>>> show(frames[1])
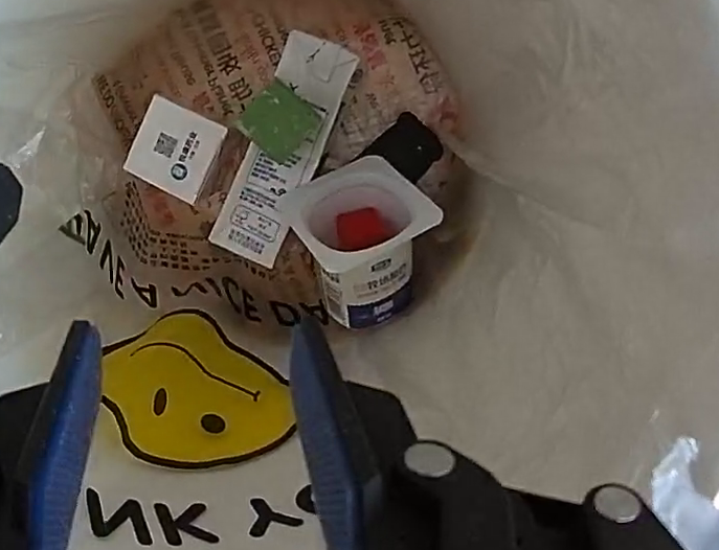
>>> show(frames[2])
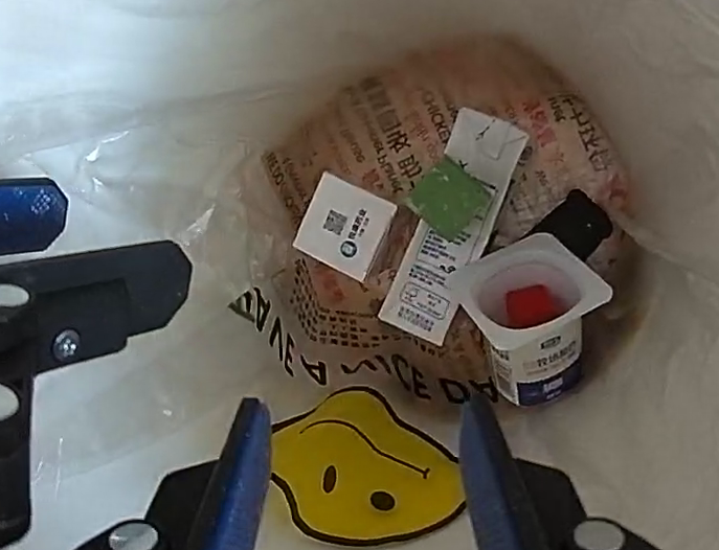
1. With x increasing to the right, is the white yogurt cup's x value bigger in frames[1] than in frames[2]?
no
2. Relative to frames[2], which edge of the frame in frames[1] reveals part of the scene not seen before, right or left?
right
